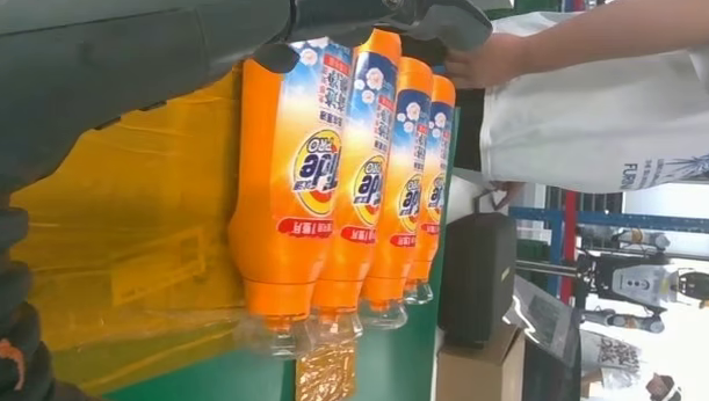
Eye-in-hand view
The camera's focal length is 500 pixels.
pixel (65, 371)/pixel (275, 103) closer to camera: pixel (65, 371)
